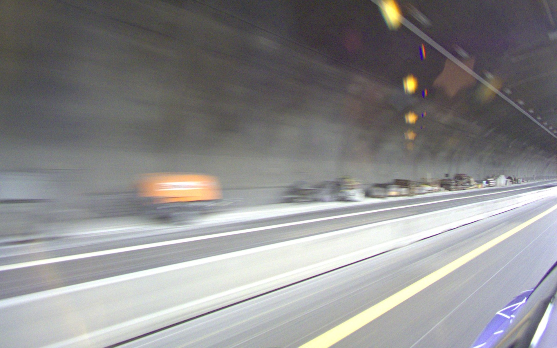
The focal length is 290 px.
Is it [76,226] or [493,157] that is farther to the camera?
[493,157]

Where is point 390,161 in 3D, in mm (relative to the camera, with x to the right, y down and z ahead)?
(8136, -628, 20241)

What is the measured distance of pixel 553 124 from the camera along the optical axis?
36.9 metres

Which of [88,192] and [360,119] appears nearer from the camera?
[88,192]

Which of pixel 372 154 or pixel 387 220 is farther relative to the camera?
pixel 372 154

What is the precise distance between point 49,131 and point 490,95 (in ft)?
84.2

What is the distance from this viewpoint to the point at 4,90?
7183 millimetres

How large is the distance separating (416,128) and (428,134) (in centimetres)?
268

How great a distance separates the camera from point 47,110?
7814 mm

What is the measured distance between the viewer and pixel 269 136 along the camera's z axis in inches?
508

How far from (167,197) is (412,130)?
18.3 m

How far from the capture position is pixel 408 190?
61.1ft

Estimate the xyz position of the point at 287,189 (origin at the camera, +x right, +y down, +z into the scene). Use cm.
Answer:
(58, 85, 1376)

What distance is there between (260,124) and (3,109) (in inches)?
317

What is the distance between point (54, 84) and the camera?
7.75m

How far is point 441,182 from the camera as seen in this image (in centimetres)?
2520

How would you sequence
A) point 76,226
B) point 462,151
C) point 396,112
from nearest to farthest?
point 76,226
point 396,112
point 462,151

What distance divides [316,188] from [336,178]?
2476 mm

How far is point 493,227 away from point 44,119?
1263 centimetres

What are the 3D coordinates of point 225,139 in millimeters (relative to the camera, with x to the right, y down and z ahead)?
(-1970, -1215, 11549)

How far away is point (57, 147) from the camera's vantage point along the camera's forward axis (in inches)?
319

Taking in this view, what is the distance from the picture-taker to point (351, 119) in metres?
15.8

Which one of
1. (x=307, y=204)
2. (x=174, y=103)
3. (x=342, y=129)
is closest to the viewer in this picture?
(x=174, y=103)
